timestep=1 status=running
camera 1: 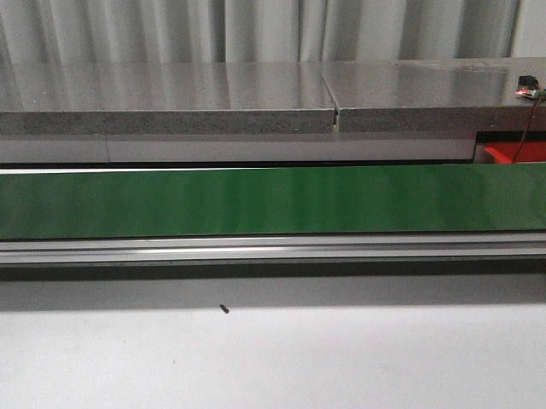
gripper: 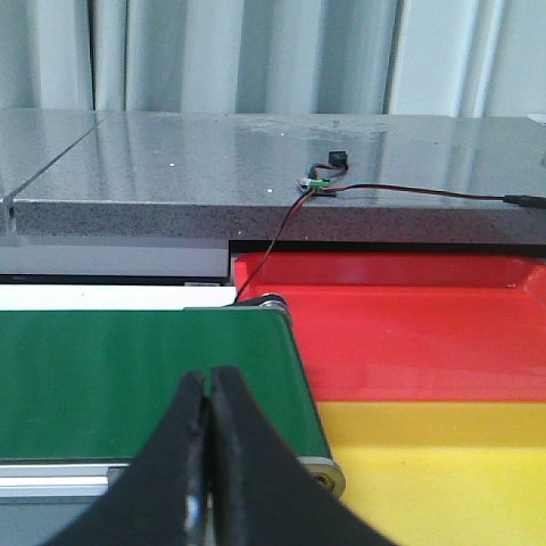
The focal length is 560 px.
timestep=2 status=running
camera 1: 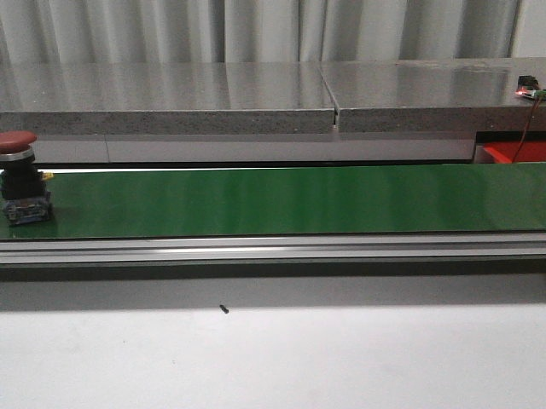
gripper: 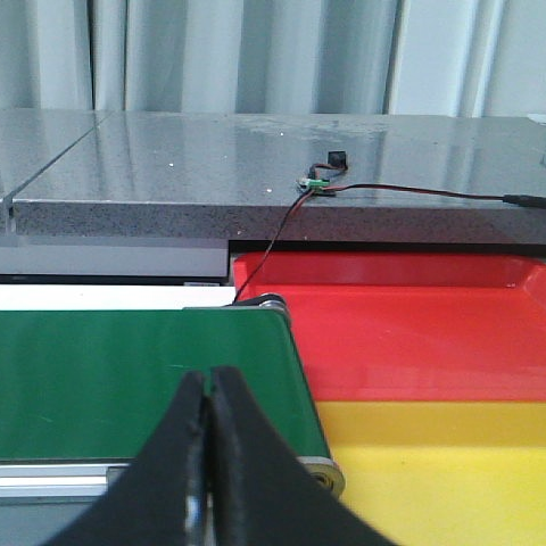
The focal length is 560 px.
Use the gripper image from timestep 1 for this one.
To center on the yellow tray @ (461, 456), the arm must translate right.
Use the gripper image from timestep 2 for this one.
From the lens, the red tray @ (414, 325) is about 0.52 m away.
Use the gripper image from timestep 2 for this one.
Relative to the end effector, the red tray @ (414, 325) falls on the right.
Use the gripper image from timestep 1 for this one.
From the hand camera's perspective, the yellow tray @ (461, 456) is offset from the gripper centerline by 0.18 m down.
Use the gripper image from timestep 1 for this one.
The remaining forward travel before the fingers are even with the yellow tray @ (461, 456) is 0.20 m.
